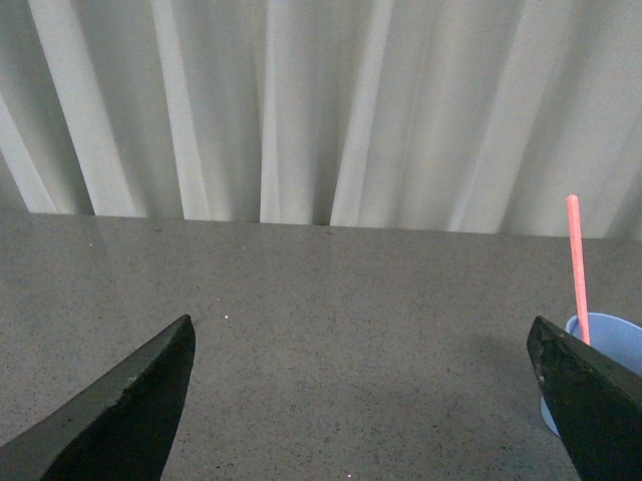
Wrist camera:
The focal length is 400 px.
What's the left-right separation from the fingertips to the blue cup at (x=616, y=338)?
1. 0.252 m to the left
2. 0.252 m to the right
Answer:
2.
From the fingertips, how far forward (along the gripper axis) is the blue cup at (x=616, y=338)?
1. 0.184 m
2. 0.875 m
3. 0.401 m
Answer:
1.
